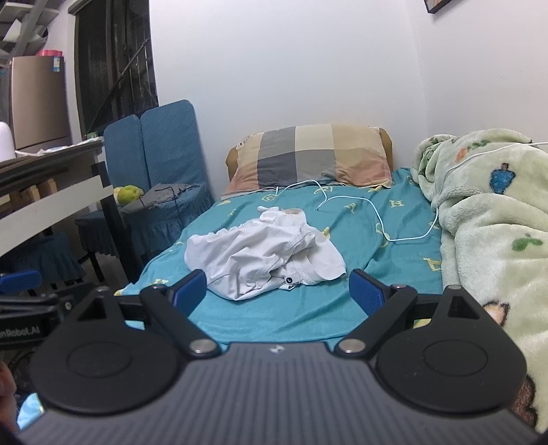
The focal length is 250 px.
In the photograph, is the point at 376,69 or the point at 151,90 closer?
the point at 376,69

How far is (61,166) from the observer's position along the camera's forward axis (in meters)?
0.666

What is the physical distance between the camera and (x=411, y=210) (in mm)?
638

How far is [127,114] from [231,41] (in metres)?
0.924

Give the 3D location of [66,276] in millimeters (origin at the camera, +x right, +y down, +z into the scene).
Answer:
(-1070, 324, 921)

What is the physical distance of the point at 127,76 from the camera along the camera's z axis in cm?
140.5

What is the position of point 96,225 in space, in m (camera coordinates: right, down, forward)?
(-0.957, 0.071, 1.095)

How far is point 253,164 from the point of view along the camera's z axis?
1132mm

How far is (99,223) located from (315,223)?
3.632 ft

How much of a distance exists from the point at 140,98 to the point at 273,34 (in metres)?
0.997

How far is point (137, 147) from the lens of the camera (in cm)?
134.9

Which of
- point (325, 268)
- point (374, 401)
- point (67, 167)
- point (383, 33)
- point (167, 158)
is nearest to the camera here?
point (374, 401)

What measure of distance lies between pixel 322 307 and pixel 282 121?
3.756 feet

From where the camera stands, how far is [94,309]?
0.071 meters

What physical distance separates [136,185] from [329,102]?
4.020 feet

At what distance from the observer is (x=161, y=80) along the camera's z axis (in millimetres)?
1322

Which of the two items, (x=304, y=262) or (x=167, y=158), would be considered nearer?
(x=304, y=262)

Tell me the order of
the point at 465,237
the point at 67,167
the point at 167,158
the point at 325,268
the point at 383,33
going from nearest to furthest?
the point at 465,237 < the point at 325,268 < the point at 67,167 < the point at 383,33 < the point at 167,158

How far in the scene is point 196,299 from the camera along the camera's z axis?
0.114 meters

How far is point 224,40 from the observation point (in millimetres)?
1193

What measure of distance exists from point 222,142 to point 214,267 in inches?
43.64

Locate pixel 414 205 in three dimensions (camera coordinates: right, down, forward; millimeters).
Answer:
(397, -20, 671)

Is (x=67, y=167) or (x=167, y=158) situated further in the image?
(x=167, y=158)
